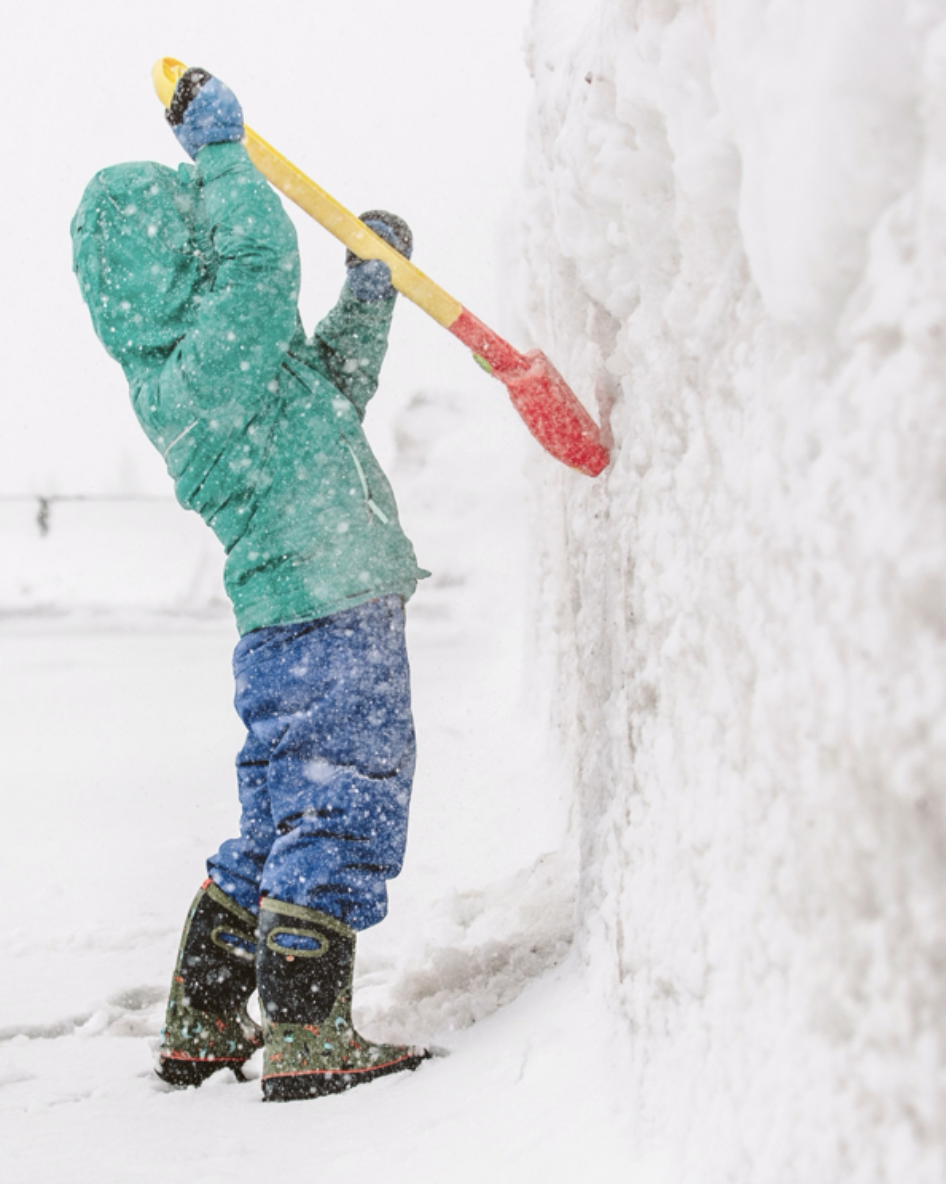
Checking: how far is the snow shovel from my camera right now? Looks like 1.71 m.
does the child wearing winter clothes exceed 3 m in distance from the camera no
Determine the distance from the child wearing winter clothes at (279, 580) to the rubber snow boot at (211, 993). I get 0.49 m.
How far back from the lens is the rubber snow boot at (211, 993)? The camera is 1.68 m from the rubber snow boot at (211, 993).
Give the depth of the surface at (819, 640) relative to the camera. That's 1.06 m.
